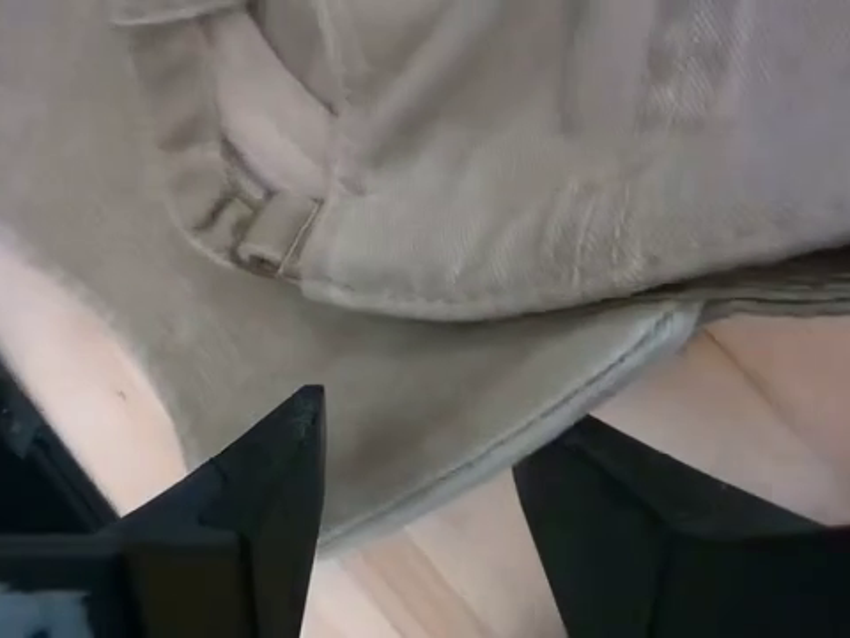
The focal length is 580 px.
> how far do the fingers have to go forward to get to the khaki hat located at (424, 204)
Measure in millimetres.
25
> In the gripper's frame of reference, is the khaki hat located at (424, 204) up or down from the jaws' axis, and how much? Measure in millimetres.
35 up
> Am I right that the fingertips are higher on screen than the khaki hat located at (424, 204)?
Nope
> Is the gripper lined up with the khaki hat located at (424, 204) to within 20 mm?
Nope
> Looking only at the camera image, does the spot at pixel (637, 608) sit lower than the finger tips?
Yep
